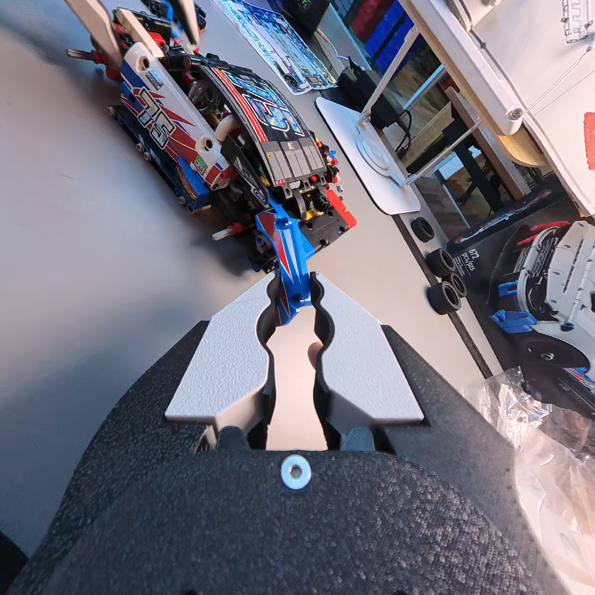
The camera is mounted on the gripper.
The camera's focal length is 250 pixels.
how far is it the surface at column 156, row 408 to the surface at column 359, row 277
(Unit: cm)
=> 24.1 cm
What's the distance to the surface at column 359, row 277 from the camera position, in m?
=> 0.276 m
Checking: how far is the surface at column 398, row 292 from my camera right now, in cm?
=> 31.0 cm
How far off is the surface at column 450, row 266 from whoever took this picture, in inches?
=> 15.4 in
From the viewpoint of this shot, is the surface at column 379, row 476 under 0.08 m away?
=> yes
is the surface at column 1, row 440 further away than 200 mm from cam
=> no
